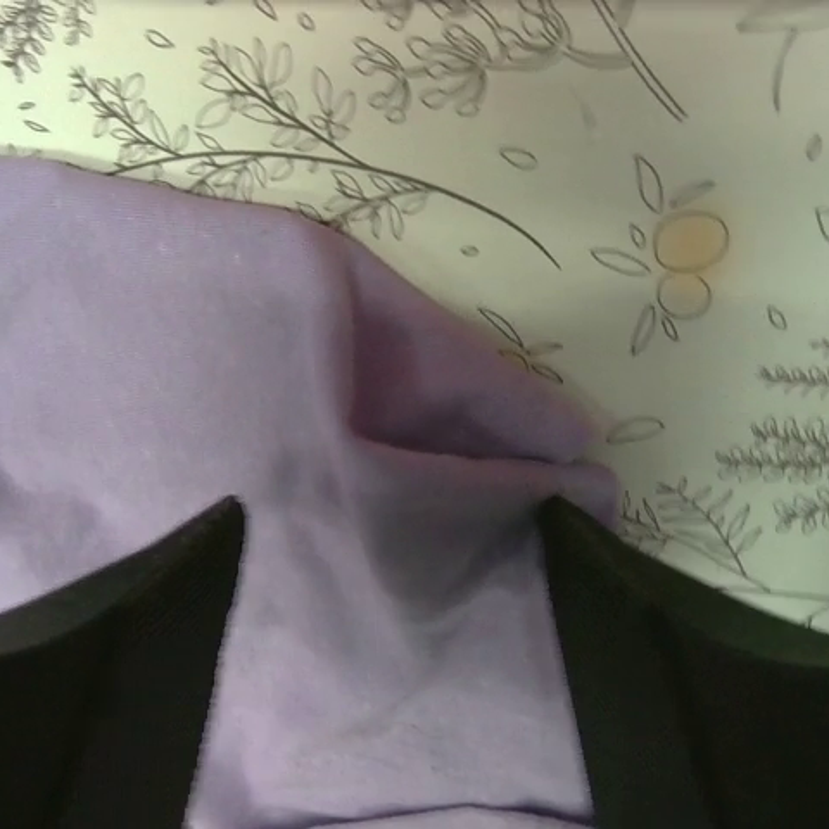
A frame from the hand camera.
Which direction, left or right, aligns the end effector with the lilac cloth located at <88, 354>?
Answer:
left
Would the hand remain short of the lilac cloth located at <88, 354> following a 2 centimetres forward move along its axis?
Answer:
yes
